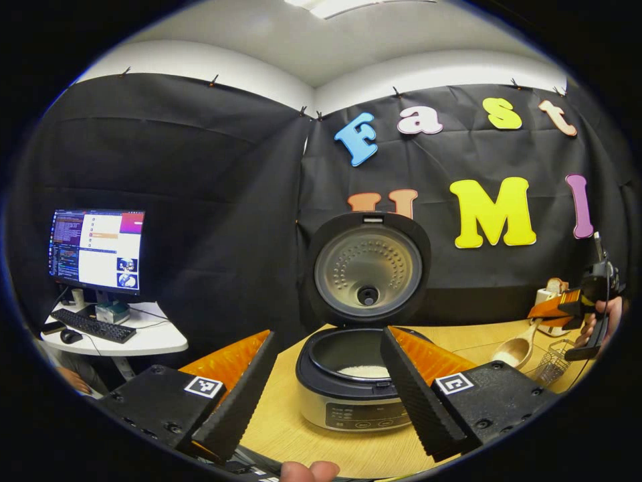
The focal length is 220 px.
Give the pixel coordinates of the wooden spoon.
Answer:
(511, 349)

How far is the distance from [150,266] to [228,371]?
796 millimetres

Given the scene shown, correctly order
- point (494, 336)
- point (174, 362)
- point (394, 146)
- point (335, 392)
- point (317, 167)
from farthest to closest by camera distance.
point (317, 167)
point (394, 146)
point (174, 362)
point (494, 336)
point (335, 392)

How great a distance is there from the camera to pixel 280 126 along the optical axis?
1.02 m

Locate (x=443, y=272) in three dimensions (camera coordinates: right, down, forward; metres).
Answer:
(0.454, 0.134, 0.689)

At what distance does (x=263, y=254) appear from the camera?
0.94 m

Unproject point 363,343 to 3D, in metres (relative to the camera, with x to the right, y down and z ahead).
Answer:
(0.077, 0.216, 0.349)

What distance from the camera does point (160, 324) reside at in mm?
471

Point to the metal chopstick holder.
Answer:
(550, 366)

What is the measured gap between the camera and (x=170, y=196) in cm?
66.5

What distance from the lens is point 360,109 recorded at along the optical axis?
1.00 metres

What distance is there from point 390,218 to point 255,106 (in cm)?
108.1

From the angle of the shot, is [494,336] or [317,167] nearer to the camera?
[494,336]

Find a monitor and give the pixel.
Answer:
(97, 249)

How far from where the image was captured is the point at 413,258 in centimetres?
34.2

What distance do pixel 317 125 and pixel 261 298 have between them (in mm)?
1172

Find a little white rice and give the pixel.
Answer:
(362,370)

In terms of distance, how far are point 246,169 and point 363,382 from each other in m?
0.99

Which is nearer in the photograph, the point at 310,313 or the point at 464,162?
the point at 464,162

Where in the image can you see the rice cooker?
[354, 405]

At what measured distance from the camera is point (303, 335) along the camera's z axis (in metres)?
1.00

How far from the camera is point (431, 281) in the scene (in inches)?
27.93
